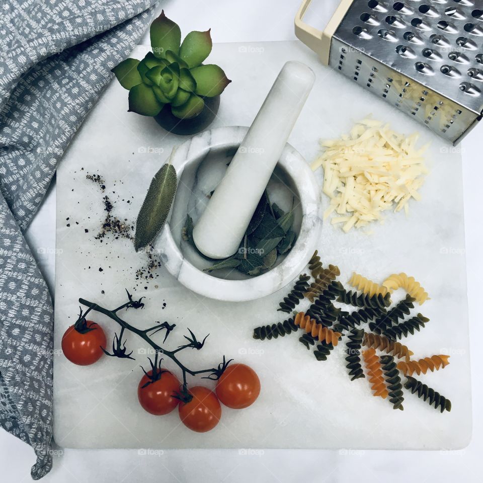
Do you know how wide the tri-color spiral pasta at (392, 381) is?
0.010 m

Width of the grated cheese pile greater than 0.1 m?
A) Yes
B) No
B

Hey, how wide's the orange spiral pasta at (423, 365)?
0.010 m

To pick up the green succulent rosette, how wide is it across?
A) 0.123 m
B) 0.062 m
B

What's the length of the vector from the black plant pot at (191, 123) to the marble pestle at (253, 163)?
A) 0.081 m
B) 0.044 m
A

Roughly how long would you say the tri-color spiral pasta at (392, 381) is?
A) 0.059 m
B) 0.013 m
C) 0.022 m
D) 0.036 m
D

